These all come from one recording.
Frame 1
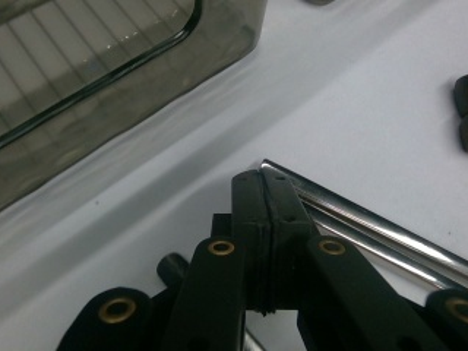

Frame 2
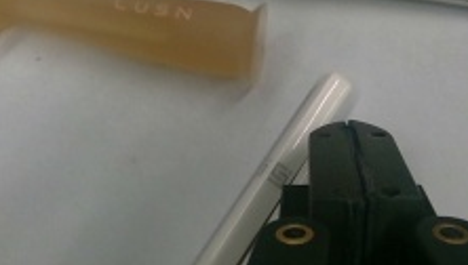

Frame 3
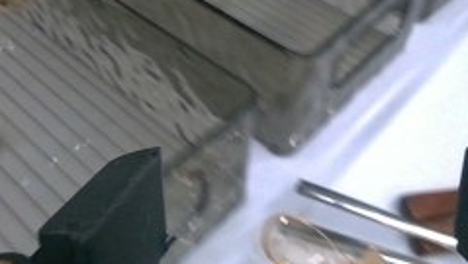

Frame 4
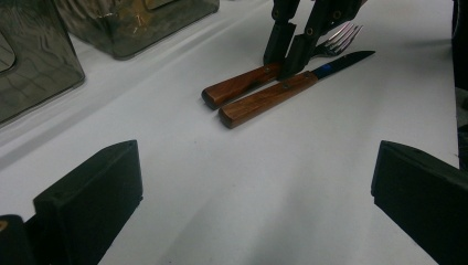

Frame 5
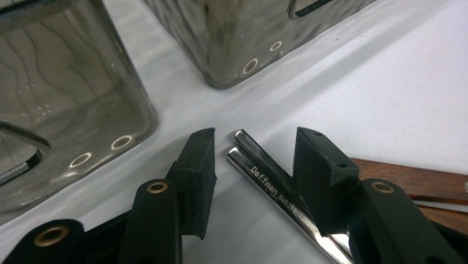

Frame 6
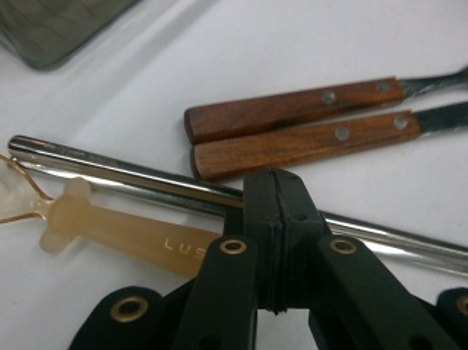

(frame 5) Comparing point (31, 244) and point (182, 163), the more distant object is point (182, 163).
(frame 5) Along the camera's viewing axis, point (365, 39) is 15 centimetres out.
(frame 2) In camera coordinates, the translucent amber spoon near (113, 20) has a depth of 12 centimetres.
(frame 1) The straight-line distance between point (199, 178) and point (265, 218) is 5 centimetres.
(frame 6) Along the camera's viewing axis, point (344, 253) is 7 centimetres out.
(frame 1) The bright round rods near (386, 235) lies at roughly 12 centimetres from the camera.
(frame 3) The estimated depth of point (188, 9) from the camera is 22 centimetres.
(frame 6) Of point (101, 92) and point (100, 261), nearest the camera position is point (100, 261).
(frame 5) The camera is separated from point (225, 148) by 12 centimetres.
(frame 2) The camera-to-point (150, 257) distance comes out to 11 centimetres.
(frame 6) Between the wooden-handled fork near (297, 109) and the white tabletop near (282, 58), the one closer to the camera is the wooden-handled fork.
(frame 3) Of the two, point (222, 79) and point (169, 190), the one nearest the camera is point (169, 190).
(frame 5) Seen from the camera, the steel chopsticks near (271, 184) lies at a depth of 11 centimetres.
